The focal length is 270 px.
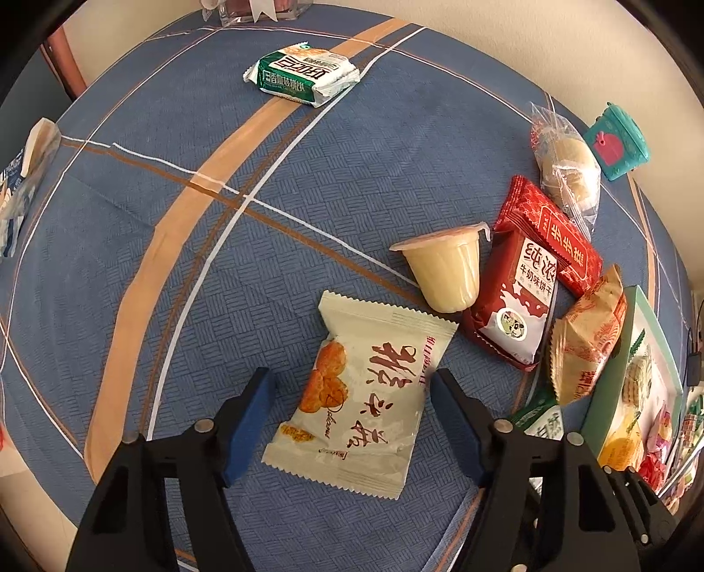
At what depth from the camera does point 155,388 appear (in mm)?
110

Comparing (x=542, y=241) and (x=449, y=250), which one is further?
(x=542, y=241)

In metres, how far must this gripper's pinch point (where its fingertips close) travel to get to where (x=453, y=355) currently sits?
0.054

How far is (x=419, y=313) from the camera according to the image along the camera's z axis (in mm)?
117

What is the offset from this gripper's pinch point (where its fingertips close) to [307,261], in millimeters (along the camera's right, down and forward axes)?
(-21, -55, 1)

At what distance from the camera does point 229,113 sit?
14.5 centimetres

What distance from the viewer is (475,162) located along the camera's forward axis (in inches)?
6.20

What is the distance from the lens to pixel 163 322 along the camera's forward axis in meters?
0.116

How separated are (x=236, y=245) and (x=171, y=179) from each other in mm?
73

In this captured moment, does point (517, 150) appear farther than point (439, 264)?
Yes

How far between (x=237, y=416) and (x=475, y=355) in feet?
0.386

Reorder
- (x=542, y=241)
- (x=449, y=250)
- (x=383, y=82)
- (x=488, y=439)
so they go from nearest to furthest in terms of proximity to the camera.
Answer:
(x=488, y=439)
(x=449, y=250)
(x=542, y=241)
(x=383, y=82)

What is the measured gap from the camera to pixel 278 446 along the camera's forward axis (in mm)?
106

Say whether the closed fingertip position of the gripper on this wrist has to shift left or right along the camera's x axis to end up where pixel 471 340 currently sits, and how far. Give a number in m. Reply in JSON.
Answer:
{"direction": "right", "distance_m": 0.063}

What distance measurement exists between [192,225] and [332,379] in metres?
0.110

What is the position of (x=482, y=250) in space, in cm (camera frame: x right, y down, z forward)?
(7.8, -3.1, 14.4)

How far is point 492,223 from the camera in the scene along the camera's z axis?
0.149 metres

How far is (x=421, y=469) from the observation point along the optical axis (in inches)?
4.63

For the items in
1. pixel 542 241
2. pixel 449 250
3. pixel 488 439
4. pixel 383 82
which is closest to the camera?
pixel 488 439

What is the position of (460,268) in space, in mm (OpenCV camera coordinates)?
(48, -15, 111)

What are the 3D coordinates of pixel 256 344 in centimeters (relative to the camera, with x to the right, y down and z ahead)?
(-4.4, 2.0, 12.1)

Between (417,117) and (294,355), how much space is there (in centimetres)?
18.0

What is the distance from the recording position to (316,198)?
0.453 feet

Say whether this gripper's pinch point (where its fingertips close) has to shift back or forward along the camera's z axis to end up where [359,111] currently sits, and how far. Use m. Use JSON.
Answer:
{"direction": "forward", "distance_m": 0.025}

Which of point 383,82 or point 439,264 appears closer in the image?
point 439,264

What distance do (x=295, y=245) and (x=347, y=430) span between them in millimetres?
90

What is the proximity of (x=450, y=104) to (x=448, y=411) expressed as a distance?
0.223 meters
